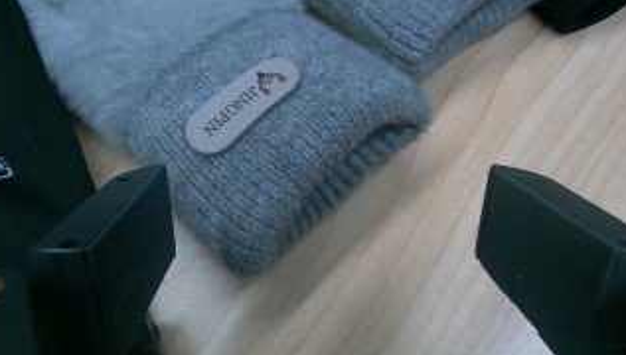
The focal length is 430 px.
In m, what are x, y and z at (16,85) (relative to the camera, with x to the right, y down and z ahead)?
(-0.111, -0.034, 0.157)

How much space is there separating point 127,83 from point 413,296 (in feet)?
0.404

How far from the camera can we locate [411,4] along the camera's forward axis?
0.150 m

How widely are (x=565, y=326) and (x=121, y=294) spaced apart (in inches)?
3.10

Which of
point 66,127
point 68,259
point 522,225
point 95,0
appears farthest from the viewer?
point 95,0

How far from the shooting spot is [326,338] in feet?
0.412

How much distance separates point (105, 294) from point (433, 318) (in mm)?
95

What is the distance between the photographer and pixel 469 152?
0.156 m

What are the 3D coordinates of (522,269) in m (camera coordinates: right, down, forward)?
(0.042, 0.019, 0.087)

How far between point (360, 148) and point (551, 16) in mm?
108

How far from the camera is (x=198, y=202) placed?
12.8 cm

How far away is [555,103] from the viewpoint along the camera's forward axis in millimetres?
166

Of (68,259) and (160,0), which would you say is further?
(160,0)

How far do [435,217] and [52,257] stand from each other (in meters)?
0.113

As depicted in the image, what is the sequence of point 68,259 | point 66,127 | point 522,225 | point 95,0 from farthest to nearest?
point 95,0, point 66,127, point 522,225, point 68,259

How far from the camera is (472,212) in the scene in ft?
0.474

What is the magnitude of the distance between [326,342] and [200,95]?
0.284ft

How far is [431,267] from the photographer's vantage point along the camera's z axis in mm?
135

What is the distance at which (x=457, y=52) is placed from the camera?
173 millimetres

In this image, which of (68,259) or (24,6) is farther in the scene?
(24,6)

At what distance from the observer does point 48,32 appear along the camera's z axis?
172mm

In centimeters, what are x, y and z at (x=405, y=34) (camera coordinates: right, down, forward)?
(3.1, -4.8, 14.9)

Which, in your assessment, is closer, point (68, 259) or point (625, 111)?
point (68, 259)
